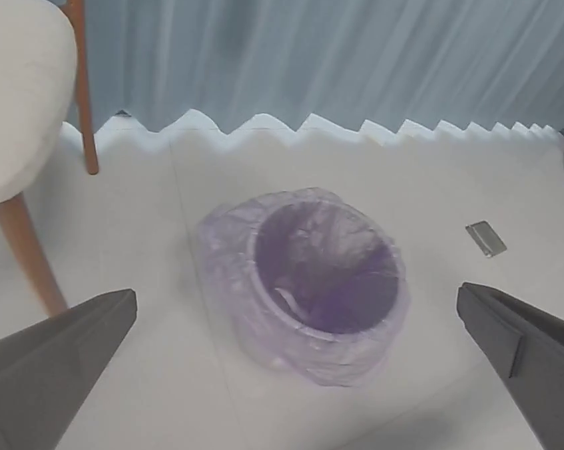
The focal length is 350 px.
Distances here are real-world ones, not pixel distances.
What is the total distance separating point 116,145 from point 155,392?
55.6cm

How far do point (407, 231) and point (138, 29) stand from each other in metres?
0.82

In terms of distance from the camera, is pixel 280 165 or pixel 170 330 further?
pixel 280 165

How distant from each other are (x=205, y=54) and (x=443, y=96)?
0.85m

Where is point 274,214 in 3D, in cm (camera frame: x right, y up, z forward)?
(-1.1, 1.5, 50.6)

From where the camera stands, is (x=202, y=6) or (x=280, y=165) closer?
(x=202, y=6)

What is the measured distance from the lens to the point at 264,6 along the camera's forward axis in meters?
0.60

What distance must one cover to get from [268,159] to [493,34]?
870mm

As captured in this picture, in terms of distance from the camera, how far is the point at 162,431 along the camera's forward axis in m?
0.50

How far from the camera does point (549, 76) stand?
1.21 metres

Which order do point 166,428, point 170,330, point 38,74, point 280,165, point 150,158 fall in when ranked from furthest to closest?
point 280,165 → point 150,158 → point 170,330 → point 166,428 → point 38,74

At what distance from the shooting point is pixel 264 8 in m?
0.60

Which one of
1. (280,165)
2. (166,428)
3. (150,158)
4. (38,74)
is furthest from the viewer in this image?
(280,165)

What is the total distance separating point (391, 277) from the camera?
1.635ft

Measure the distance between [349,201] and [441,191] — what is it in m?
0.36

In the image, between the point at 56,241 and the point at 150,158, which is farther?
the point at 150,158

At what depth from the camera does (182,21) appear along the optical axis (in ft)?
1.96

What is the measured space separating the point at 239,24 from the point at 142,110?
0.31 metres

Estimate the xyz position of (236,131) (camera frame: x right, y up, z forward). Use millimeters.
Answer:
(-131, 260, 946)

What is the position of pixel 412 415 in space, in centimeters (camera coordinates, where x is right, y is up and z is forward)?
(23.4, -36.7, 61.3)

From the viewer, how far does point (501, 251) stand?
0.95m

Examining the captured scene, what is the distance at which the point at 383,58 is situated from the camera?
0.86 metres

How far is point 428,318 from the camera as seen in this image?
0.76 metres
